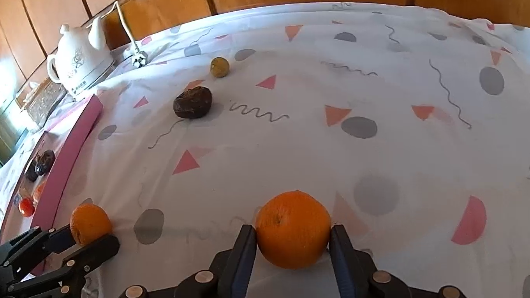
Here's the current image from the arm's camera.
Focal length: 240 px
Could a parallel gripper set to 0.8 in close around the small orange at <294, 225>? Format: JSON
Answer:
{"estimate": false}
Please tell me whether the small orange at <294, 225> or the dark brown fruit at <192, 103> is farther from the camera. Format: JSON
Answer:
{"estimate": "dark brown fruit"}
